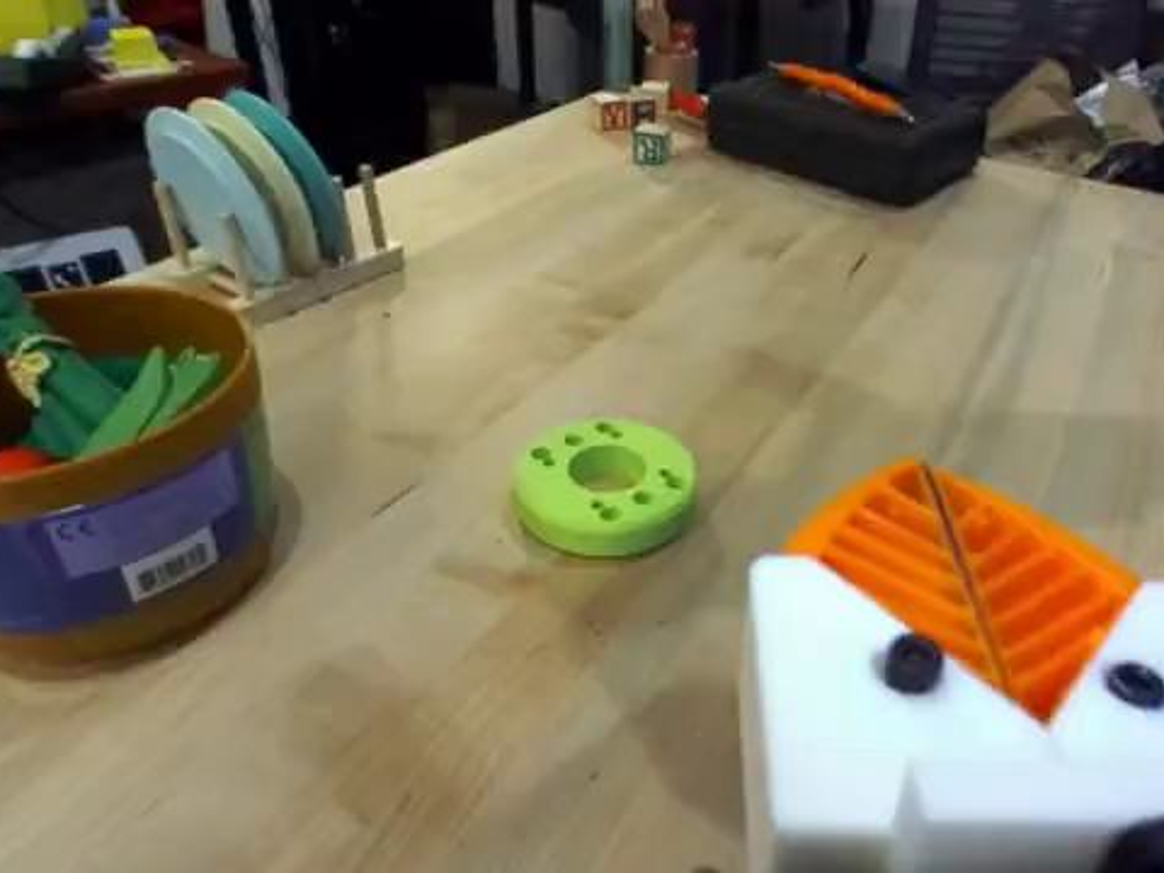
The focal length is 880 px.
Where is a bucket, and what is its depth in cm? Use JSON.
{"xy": [90, 495], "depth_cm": 29.1}
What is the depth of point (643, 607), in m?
0.382
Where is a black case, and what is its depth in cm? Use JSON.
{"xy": [842, 122], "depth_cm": 79.0}
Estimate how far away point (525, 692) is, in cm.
34.2
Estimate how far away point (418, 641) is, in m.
0.358
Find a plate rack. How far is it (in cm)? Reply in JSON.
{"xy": [309, 289], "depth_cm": 57.9}
